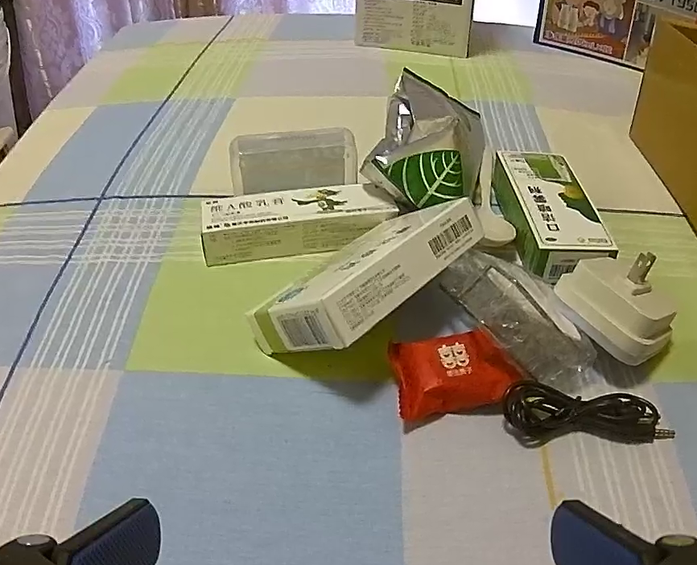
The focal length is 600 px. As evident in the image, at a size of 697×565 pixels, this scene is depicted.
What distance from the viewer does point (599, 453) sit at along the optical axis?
0.901 feet

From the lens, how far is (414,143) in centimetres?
40.6

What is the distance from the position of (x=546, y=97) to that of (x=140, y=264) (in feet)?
1.439

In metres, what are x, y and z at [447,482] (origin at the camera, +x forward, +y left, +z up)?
(0.265, -0.046, -0.092)

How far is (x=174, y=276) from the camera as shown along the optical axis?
0.373 metres

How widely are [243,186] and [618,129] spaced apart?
370 mm

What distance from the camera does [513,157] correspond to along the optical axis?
427 mm

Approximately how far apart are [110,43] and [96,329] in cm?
53.4

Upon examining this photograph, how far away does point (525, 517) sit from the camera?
0.250 m

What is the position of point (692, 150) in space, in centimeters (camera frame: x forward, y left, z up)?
(42.0, -27.3, 11.4)

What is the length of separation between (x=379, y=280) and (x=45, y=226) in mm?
281

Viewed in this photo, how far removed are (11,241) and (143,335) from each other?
0.547 ft

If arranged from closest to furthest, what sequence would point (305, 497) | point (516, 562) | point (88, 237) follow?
point (516, 562) < point (305, 497) < point (88, 237)

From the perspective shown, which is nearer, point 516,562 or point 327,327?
point 516,562

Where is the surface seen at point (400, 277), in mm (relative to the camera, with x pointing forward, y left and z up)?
(292, -25, 3)

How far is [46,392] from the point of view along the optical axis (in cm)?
30.3

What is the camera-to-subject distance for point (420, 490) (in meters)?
0.262

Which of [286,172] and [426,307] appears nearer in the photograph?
[426,307]

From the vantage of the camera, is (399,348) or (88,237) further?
(88,237)

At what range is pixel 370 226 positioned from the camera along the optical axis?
1.267 ft

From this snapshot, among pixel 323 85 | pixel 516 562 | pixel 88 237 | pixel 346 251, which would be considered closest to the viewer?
pixel 516 562

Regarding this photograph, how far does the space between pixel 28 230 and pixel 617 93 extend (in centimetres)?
60.6

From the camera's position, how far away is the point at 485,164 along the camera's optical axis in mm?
475
